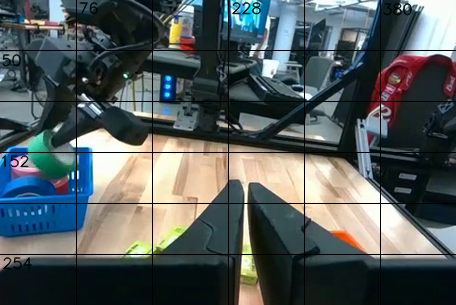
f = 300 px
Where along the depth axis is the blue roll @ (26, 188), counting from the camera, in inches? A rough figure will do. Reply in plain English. The distance from the camera to the blue roll @ (26, 188) comes out to 15 inches.
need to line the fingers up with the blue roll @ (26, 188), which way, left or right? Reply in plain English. The lateral correction needed for the blue roll @ (26, 188) is to the left.
